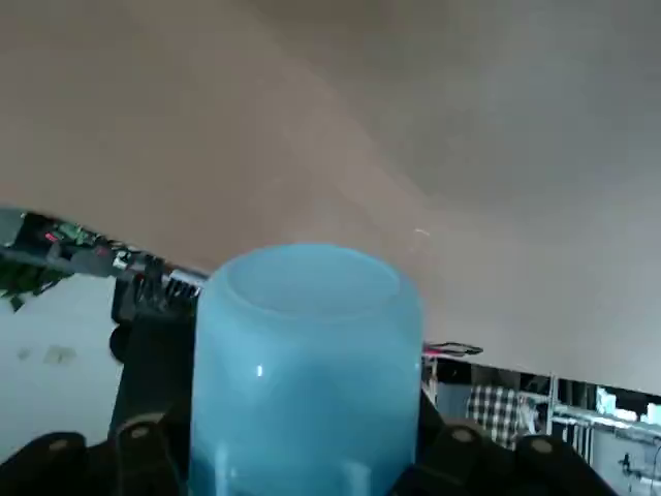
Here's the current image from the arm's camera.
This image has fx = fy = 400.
Please tell me the depth of the surface at (196, 96) as seen from the camera.
0.176 m

I want to know how far the surface at (512, 144) is from the camera.
0.155 m

how far away is the surface at (208, 417) from the camera in this shot
0.099 m

What is the depth value of the surface at (627, 126)?
0.132 m

Guess how far the surface at (51, 64) is from the lens.
0.180 m

The surface at (542, 441) nearer to the lens than the surface at (120, 229)?
yes

